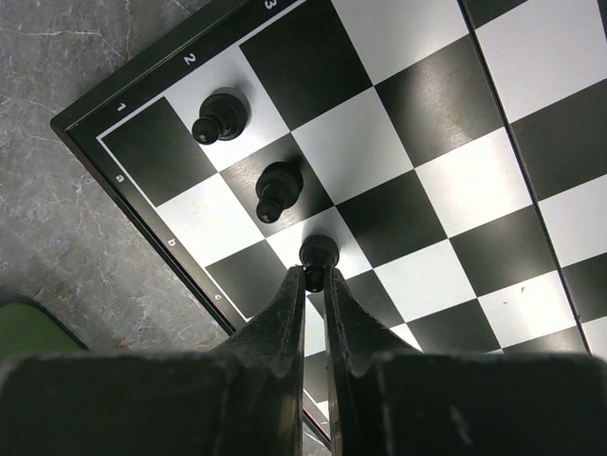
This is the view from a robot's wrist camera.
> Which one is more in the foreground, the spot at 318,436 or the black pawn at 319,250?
the black pawn at 319,250
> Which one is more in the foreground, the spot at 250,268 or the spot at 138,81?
the spot at 138,81
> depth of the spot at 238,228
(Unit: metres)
around 0.162 meters
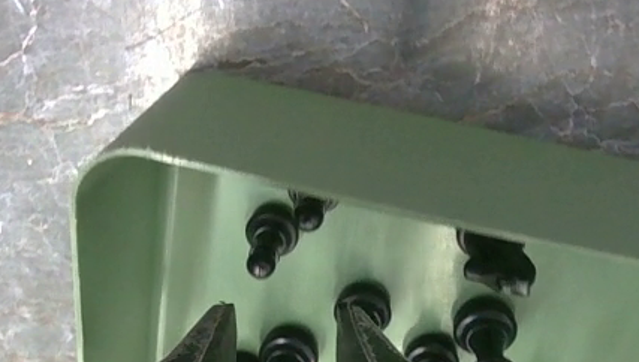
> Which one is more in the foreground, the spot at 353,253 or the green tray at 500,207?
the green tray at 500,207
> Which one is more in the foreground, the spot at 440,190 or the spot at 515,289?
the spot at 440,190
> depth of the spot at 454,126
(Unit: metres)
around 0.166 meters
